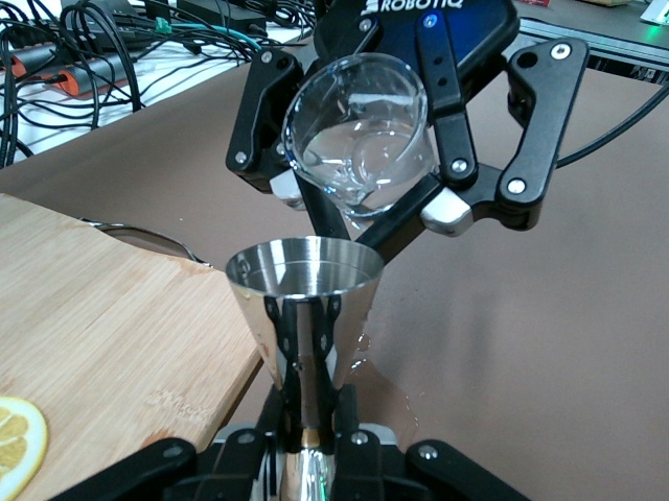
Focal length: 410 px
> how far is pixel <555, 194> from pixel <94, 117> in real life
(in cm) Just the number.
52.6
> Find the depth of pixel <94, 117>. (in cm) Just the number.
44.7
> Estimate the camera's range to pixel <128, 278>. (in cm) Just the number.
25.9
